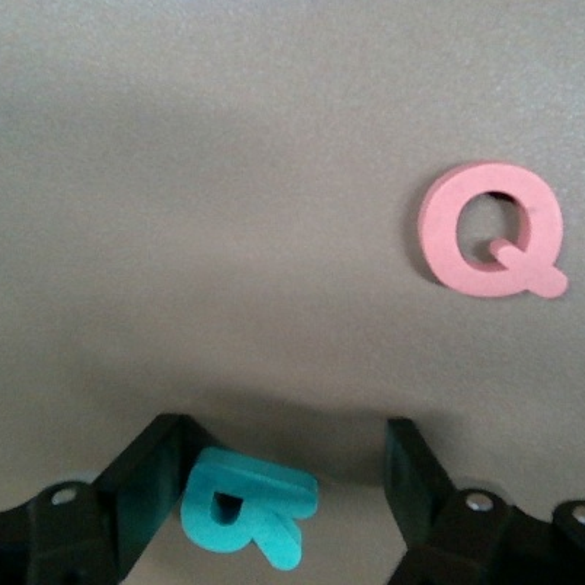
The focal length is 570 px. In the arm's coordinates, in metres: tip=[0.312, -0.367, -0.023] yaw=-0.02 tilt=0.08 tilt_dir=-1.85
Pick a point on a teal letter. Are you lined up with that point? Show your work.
Teal letter: at (245, 508)
Going straight down, the gripper lands at: (285, 455)
Offset right in the picture ≈ -0.008 m
Offset up in the picture ≈ -0.001 m
Picture right, in the arm's axes = (cos(yaw), sin(yaw)) = (cos(-0.02), sin(-0.02)) = (1.000, -0.020)
Picture up, in the arm's axes = (-sin(yaw), cos(yaw)) = (0.020, 1.000)
Move = offset right * picture right + offset up * picture up = -0.008 * (1.000, -0.020) + (-0.001) * (0.020, 1.000) = (-0.008, -0.001) m
Target = tip + move = (0.312, -0.367) + (-0.008, -0.001) = (0.304, -0.368) m
Distance to move = sqrt((-0.008)^2 + (-0.001)^2) = 0.008 m
Lined up (within 0.02 m)? 0.008 < 0.02, so yes
